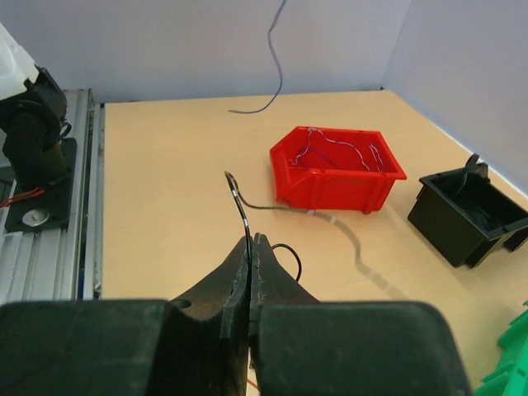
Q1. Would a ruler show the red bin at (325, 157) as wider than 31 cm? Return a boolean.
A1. False

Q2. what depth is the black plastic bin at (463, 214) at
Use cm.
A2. Approx. 40.6 cm.

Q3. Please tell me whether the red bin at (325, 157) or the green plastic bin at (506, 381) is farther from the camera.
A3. The red bin.

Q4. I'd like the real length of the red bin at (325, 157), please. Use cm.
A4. Approx. 19.3 cm.

